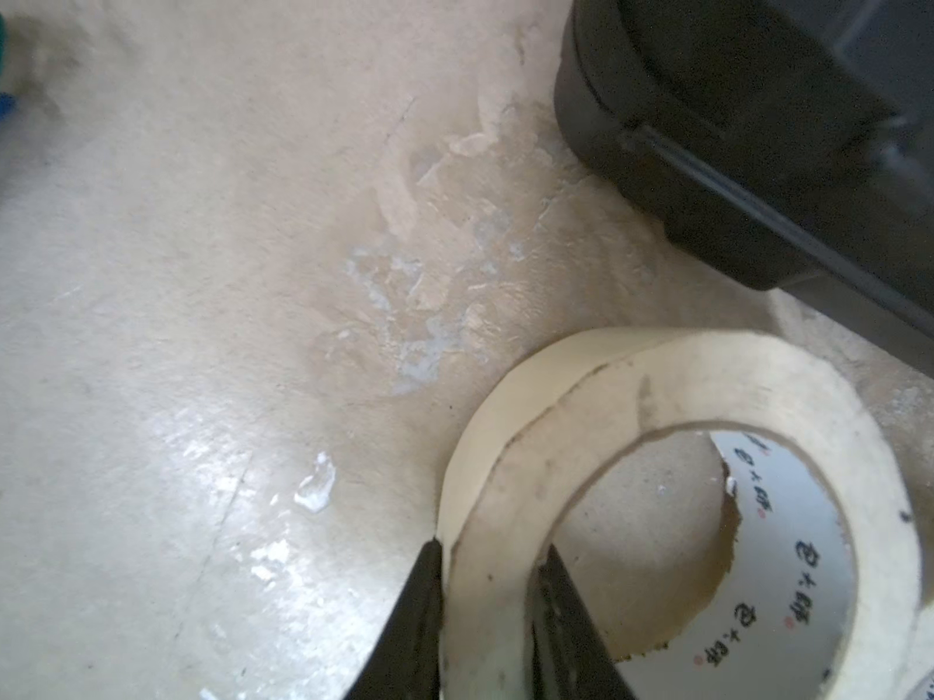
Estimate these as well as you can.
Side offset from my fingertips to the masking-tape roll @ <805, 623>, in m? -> 0.079 to the right
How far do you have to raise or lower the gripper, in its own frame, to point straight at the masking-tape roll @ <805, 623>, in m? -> 0.015 down
